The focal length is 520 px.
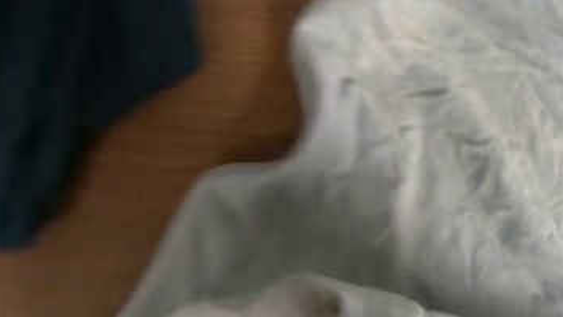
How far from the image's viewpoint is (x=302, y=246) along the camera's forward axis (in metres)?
0.232

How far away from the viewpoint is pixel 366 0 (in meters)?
0.242

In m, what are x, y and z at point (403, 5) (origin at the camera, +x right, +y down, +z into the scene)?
(0.058, -0.072, 0.240)

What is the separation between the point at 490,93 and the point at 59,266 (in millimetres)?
209

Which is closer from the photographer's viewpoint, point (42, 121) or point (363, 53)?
point (42, 121)

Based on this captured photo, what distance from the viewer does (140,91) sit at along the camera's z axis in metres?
0.223

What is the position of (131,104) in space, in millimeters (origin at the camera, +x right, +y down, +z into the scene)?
(-61, -22, 226)

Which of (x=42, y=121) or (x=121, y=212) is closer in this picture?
(x=42, y=121)

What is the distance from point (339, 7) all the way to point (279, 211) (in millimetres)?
98

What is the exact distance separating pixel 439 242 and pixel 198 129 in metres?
0.122

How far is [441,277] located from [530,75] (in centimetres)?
10.9

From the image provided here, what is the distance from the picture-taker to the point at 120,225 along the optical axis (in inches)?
9.27

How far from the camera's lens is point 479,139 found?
23.9 cm

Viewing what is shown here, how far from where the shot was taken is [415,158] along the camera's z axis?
23.7cm

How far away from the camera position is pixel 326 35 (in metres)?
0.239

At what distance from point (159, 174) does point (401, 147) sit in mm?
109

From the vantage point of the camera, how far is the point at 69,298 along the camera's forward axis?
23.3 centimetres

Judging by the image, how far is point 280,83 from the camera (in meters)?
0.241

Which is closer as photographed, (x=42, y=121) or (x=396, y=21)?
(x=42, y=121)

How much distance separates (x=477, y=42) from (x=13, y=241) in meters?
0.218

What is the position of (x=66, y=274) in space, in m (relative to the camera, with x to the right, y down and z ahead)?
(-0.090, 0.049, 0.234)
